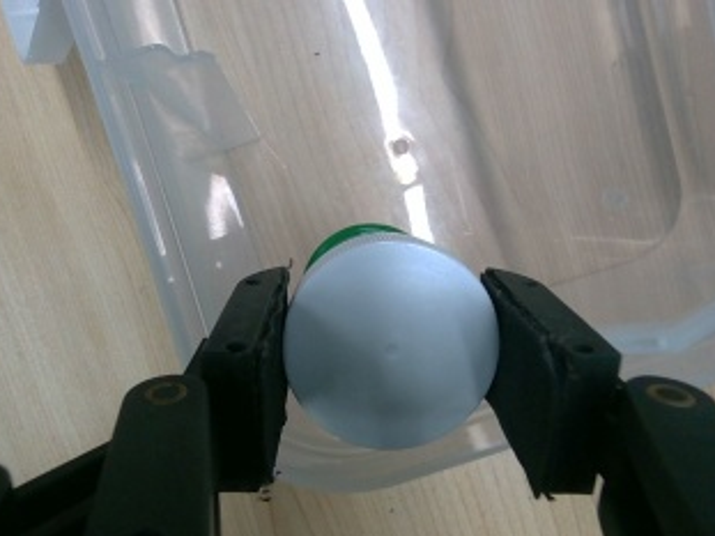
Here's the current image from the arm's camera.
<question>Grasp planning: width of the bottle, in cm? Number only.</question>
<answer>3.8</answer>
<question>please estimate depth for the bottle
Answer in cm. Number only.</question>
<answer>8.8</answer>
